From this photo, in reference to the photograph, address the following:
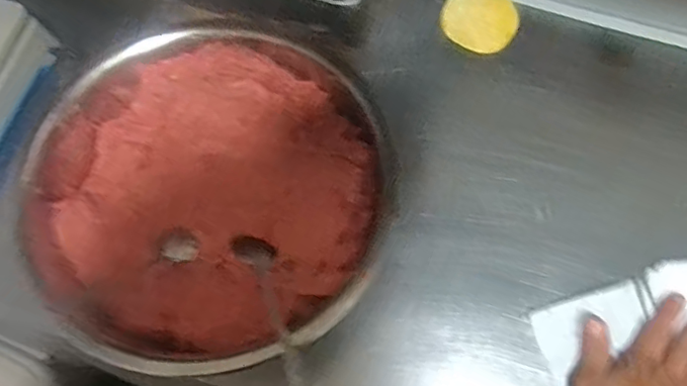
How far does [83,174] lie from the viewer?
529 millimetres

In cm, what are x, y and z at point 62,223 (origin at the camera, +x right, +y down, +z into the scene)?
(-21.5, 2.6, 48.1)

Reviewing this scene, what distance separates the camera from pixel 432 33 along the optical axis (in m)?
0.631

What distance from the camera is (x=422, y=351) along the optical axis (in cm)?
52.2

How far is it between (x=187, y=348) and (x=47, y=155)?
0.200m

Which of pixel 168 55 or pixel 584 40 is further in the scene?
pixel 584 40

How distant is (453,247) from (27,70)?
0.447 meters

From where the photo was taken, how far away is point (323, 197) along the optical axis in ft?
1.478

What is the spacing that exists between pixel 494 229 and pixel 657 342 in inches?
7.11

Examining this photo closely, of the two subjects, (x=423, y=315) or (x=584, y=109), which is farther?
(x=584, y=109)

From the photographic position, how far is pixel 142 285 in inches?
17.69

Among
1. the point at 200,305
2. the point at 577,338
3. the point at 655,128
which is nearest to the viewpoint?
the point at 200,305

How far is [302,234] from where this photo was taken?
1.457 ft

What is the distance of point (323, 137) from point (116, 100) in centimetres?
19.2

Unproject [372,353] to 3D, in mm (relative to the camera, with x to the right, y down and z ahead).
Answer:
(28, 147, 523)

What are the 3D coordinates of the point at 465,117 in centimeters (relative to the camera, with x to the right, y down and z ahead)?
(13.0, -7.8, 60.3)

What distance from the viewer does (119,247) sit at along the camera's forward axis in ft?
1.515

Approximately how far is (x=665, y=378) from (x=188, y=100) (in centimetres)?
45.3

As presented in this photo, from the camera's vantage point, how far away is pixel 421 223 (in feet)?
1.849

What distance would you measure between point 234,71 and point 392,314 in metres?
0.254

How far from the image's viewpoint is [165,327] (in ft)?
1.442

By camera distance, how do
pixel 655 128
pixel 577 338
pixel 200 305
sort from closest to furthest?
1. pixel 200 305
2. pixel 577 338
3. pixel 655 128

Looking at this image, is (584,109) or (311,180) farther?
(584,109)
